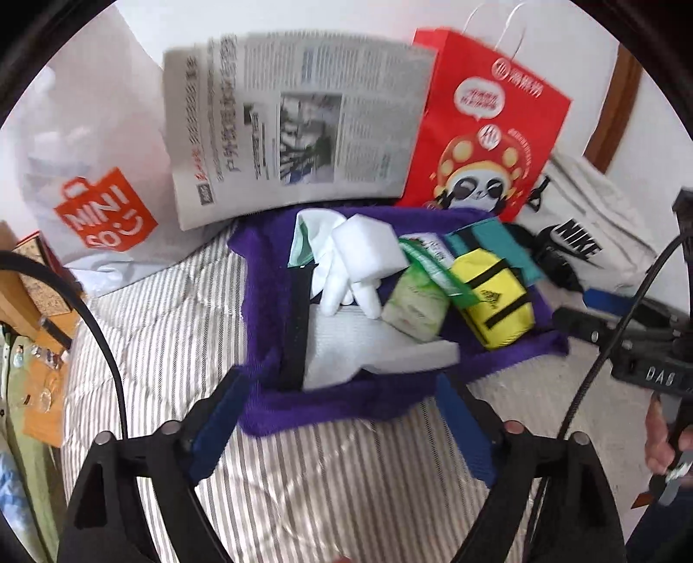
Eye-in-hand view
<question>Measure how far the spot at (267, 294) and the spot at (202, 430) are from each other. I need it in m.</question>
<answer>About 0.185 m.</answer>
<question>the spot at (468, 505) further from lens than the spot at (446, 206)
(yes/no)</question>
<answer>No.</answer>
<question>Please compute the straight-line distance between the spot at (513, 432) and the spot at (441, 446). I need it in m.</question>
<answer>About 0.158 m.</answer>
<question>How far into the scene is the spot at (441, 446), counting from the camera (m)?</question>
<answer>About 0.194 m.</answer>
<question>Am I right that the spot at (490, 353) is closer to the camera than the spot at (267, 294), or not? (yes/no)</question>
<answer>Yes.</answer>
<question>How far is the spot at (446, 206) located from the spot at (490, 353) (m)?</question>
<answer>About 0.220 m.</answer>
